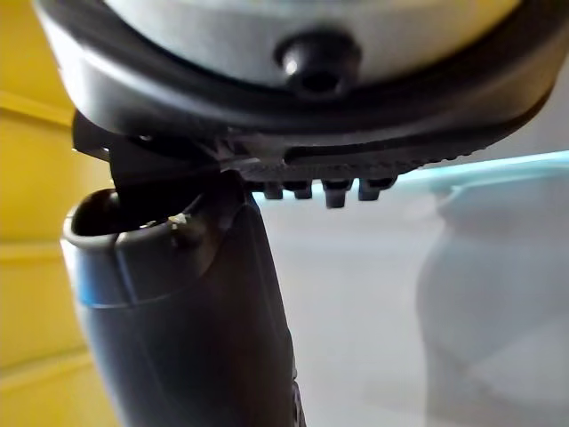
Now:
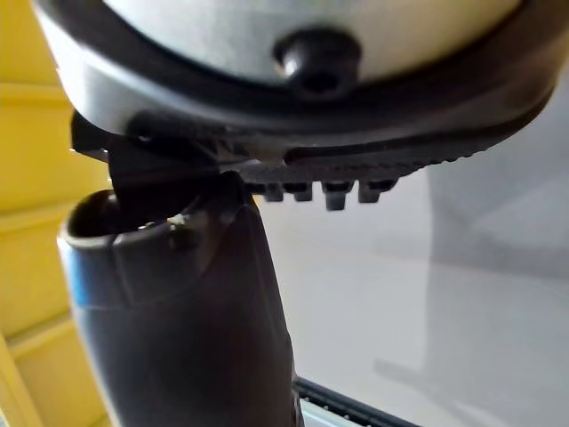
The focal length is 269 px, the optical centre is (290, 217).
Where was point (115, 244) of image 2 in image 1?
on the gripper
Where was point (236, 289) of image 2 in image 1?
on the gripper
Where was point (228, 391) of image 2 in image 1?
on the gripper
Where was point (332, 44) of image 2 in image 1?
on the gripper
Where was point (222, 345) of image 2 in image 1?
on the gripper
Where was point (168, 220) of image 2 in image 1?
on the gripper
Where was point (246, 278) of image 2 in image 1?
on the gripper
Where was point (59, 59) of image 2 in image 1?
on the gripper
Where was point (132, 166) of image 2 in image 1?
on the gripper
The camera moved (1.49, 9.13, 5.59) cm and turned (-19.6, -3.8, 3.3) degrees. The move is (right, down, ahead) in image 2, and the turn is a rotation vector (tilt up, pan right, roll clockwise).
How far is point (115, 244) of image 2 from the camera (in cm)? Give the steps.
Match in image 1: it moves with the camera, so can't triangulate
Estimated depth ~ 5.7 cm
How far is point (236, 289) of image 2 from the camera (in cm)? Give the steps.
Match in image 1: it moves with the camera, so can't triangulate
Estimated depth ~ 6.7 cm
